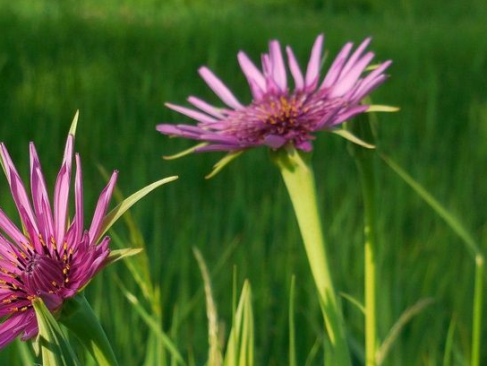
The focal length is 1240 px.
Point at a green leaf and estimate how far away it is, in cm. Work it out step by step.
Position in the image: (436, 206)
Endpoints: (380, 153), (482, 255)
Apparent size = √((482 − 380)² + (255 − 153)²) = 144 px
Real size ≈ 3.4 cm
Depth = focal length × real size ÷ apparent size = 1240 × 3.4 ÷ 144 = 29.3 cm
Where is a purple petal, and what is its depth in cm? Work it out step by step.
Position in the image: (63, 191)
Endpoints: (58, 246), (69, 135)
Apparent size = √((69 − 58)² + (246 − 135)²) = 112 px
Real size ≈ 2.1 cm
Depth = focal length × real size ÷ apparent size = 1240 × 2.1 ÷ 112 = 23.2 cm
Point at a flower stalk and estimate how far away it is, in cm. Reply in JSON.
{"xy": [370, 274], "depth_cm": 28.0}
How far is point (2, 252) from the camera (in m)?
0.238
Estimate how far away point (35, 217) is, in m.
0.236
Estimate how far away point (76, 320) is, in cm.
21.4
